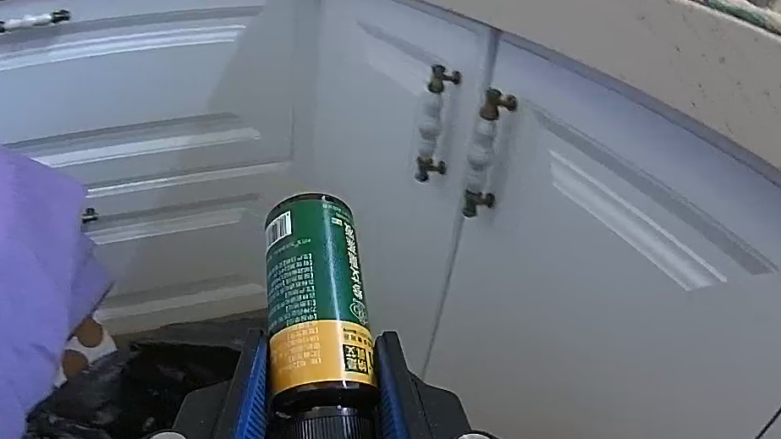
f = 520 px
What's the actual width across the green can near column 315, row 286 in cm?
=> 2.2 centimeters
